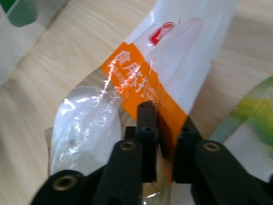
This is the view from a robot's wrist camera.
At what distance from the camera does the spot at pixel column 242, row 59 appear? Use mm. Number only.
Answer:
141
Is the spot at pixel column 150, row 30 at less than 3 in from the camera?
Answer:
no
